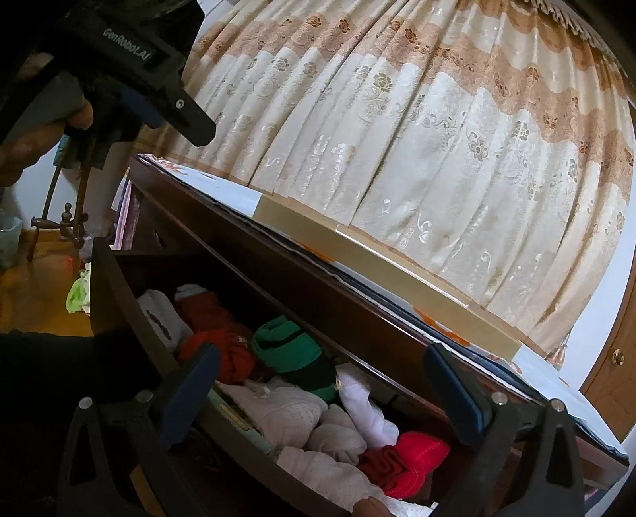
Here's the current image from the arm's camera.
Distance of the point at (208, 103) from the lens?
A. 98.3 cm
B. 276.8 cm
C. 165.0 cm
A
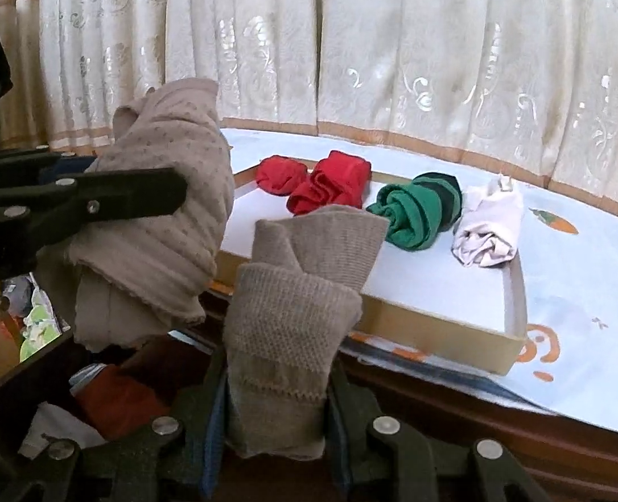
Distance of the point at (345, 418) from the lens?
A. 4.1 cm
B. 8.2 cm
B
